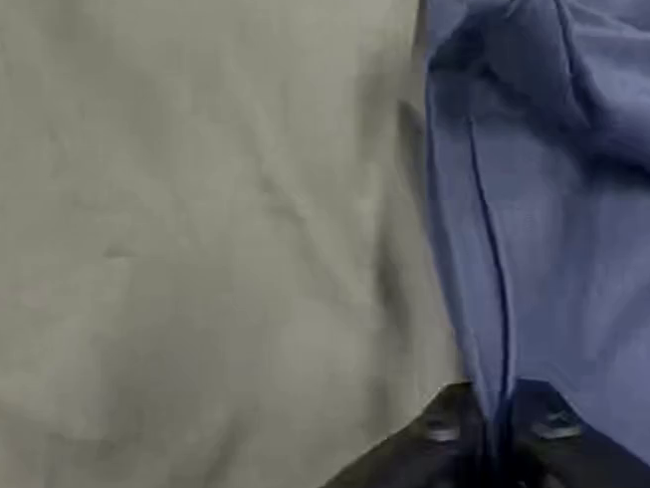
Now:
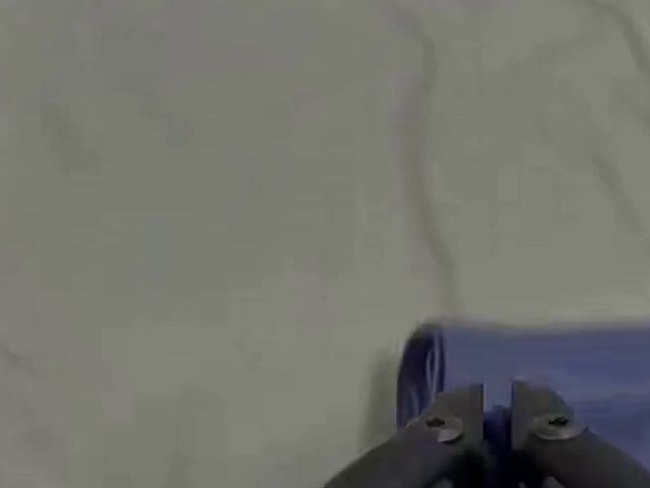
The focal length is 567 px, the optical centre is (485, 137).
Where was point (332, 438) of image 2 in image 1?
out of view
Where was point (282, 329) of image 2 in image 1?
[191, 338]
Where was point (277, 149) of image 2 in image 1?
[209, 67]
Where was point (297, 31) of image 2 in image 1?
out of view
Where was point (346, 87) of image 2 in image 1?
out of view
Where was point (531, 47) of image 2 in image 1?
out of view
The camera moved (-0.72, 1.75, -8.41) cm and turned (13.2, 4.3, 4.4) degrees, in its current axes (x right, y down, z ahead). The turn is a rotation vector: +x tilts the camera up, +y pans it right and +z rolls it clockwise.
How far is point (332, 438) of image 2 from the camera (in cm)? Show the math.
In image 1: out of view, so can't triangulate
Depth by eye ~ 17.4 cm
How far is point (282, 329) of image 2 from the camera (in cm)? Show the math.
In image 1: (191, 338)
Lens distortion: too large to triangulate
Depth by eye ~ 19.5 cm
